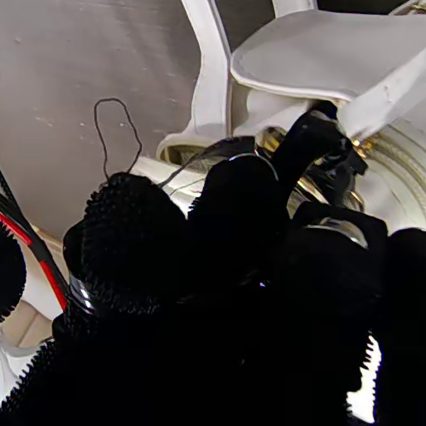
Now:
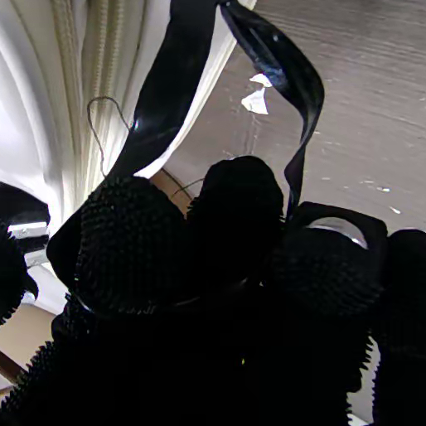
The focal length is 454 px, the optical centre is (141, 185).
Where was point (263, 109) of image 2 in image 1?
hidden
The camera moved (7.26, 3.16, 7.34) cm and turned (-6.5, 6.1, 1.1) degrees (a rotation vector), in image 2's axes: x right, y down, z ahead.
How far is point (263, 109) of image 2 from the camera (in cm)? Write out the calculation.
Match in image 1: hidden, so can't triangulate
Estimated depth ≈ 20.5 cm
